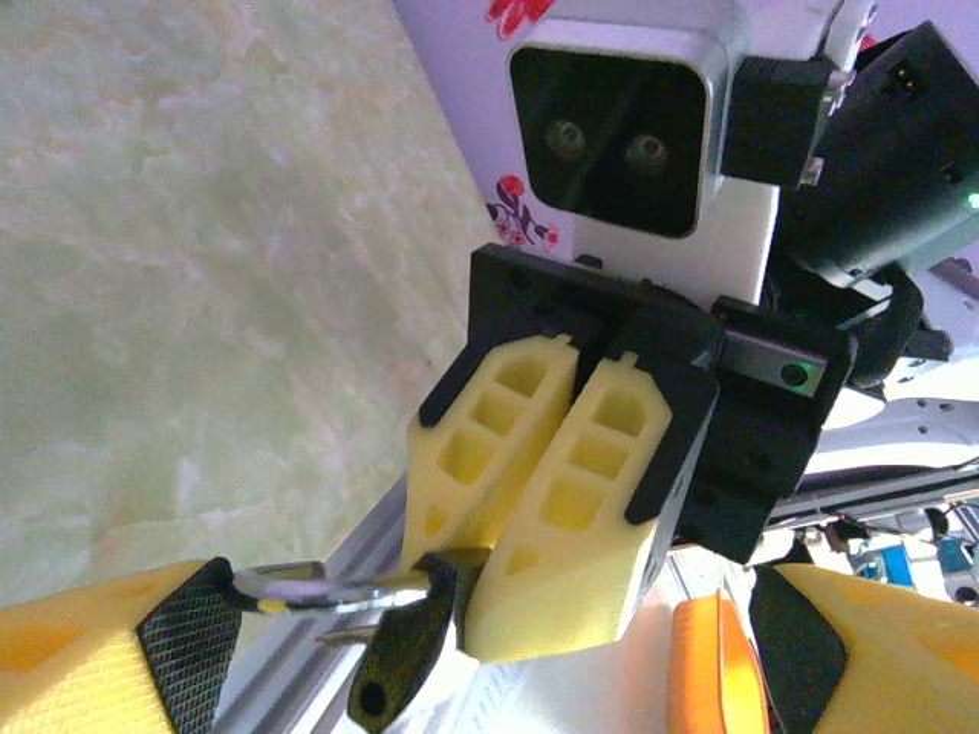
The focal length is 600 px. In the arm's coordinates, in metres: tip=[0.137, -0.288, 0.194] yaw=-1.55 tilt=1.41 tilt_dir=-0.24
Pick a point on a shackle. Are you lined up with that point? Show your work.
Shackle: pixel (329, 589)
Spot straight below the gripper: (434, 571)
Offset right in the image ~ -0.021 m
Offset up in the image ~ -0.010 m
Image right, in the arm's axes = (cos(yaw), sin(yaw)) = (cos(-1.55), sin(-1.55)) = (0.021, -1.000)
Image up, in the arm's axes = (-sin(yaw), cos(yaw)) = (1.000, 0.021)
Move = offset right * image right + offset up * image up = -0.021 * (0.021, -1.000) + (-0.010) * (1.000, 0.021) = (-0.010, 0.021) m
Target = tip + move = (0.137, -0.288) + (-0.010, 0.021) = (0.127, -0.267) m
Distance to move = sqrt((-0.010)**2 + 0.021**2) = 0.023 m
Lined up (within 0.02 m)? 0.023 >= 0.02, so no
